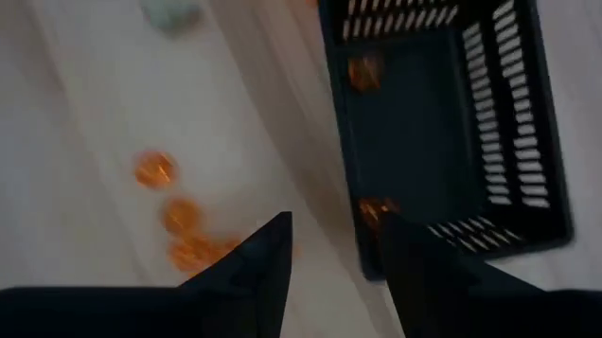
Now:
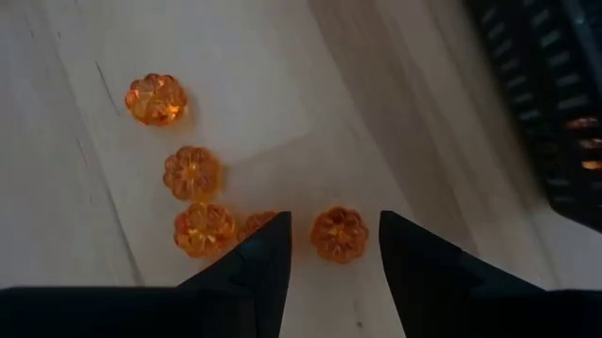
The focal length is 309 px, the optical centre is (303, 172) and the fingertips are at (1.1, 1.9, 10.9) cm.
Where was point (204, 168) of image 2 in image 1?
[189, 211]
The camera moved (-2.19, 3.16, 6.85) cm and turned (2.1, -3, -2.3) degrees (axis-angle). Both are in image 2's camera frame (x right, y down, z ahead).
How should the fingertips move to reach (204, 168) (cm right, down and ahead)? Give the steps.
Same point in image 1: (189, 211)
Lens distortion: small
Without the rotation = (189, 211) rotated by (-2.1, 3, 2.3) degrees = (205, 218)
Disparity in y = 218 - 168 = 50 px
Pixels from centre = 218 - 172 = 46 px
Depth = (focal length × move down - pixels from centre × move ahead) / disparity = (309 × 3.16 - 46 × 6.85) / 50 = (976.44 - 315.1) / 50 = 661.34 / 50 = 13.2 cm
Right of the camera = (x - centre x) × depth / focal length = (204 - 303) × 13.2 / 309 = -4.2 cm
Down from the camera = (y - centre y) × depth / focal length = (168 - 172) × 13.2 / 309 = -0.2 cm
Offset = (right, down, depth) - fingertips = (-4.2, -0.2, 13.2) - (1.1, 1.9, 10.9) = (-5.3, -2.1, 2.3) cm
Between the fingers? no
